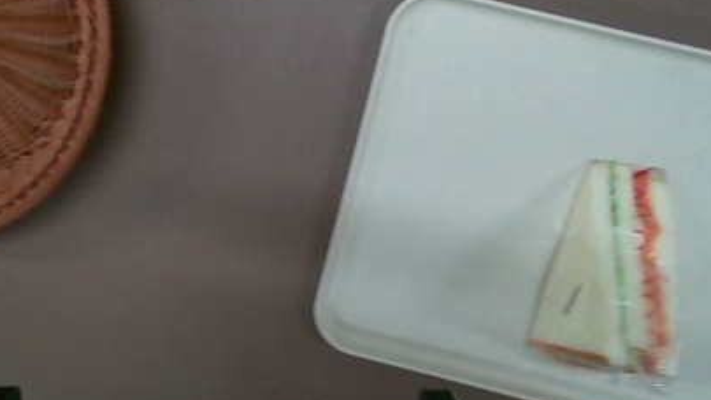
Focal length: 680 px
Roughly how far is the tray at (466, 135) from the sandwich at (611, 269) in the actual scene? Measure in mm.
That's roughly 127 millimetres.
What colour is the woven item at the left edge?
Orange-brown
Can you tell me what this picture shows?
A wedge-shaped sandwich in clear wrapping lies on a pale tray, with part of a round woven wicker item at the left, all on a grey-brown surface.
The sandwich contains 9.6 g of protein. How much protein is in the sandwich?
9.6 g
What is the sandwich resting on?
A pale tray
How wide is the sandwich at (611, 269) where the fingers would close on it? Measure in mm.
Maybe 79 millimetres.
